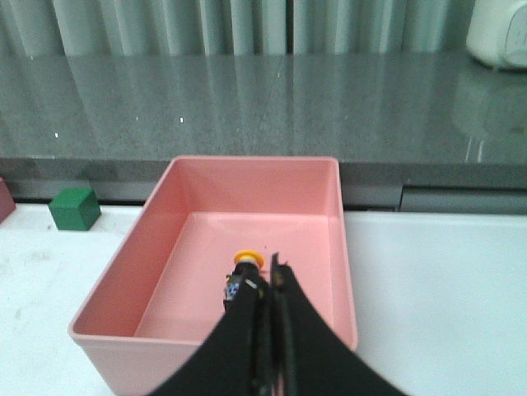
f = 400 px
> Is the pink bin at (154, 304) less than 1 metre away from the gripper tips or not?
yep
